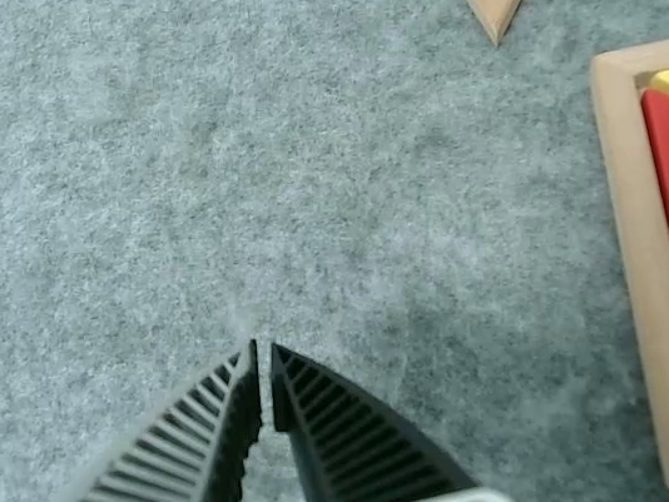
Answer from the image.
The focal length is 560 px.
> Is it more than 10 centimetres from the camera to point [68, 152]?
Yes
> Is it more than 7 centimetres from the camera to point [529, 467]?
Yes
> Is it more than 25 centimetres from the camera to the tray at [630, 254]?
No
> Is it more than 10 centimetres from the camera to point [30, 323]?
Yes
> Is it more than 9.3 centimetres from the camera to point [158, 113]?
Yes
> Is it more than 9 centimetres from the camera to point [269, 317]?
Yes
